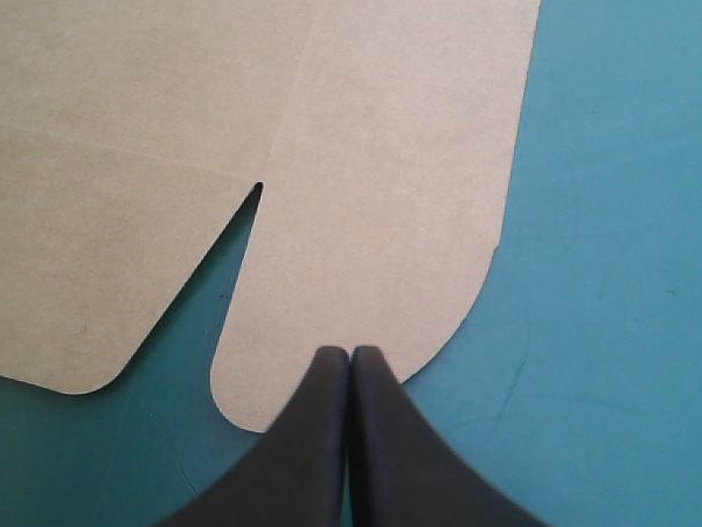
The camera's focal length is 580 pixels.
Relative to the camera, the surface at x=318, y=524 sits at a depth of 0.06 m.
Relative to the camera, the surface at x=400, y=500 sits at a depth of 0.07 m.
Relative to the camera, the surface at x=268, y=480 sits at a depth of 0.07 m.
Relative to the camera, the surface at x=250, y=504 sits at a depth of 0.07 m.
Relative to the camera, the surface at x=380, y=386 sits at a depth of 0.10 m.
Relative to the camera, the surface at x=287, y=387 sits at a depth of 0.18 m.
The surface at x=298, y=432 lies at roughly 0.09 m from the camera.
